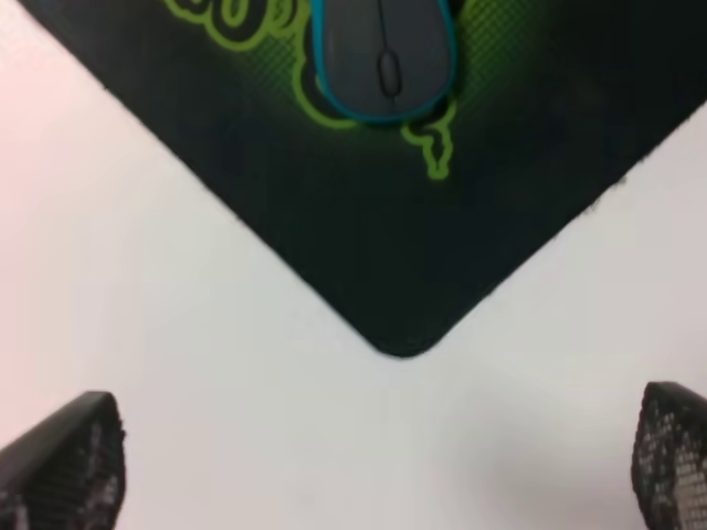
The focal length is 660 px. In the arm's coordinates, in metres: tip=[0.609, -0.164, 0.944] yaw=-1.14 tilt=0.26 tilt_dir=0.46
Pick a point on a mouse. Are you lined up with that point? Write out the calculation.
Mouse: at (383, 52)
Spot straight below the gripper: (364, 286)
Error right in the picture: about 0.008 m
Error up in the picture: about 0.096 m
Picture right, in the arm's axes = (cos(yaw), sin(yaw)) = (cos(-1.14), sin(-1.14)) = (0.418, -0.909)
Picture up, in the arm's axes = (-sin(yaw), cos(yaw)) = (0.909, 0.418)
Move = error right * picture right + error up * picture up = 0.008 * (0.418, -0.909) + 0.096 * (0.909, 0.418) = (0.091, 0.033) m
Target = tip + move = (0.609, -0.164) + (0.091, 0.033) = (0.700, -0.131) m
Length of the move = sqrt(0.091^2 + 0.033^2) = 0.097 m
Lined up (within 0.02 m)? 0.097 >= 0.02, so no
